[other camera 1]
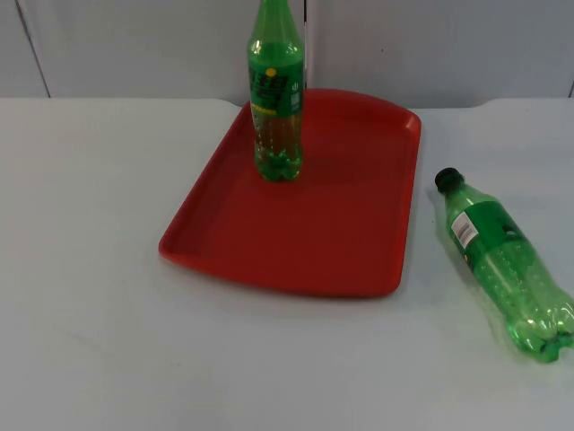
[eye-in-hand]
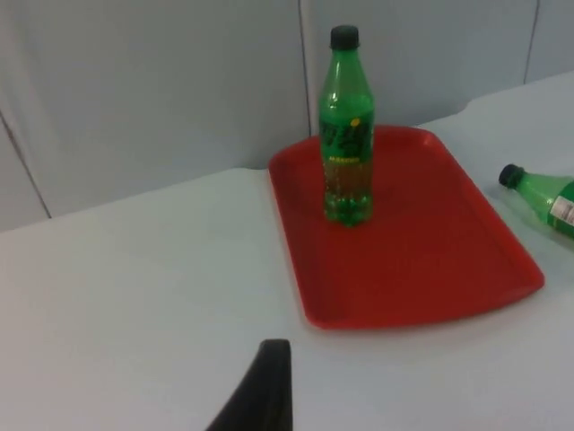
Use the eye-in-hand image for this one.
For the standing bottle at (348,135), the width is 2 in.
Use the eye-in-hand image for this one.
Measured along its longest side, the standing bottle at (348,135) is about 9 in.
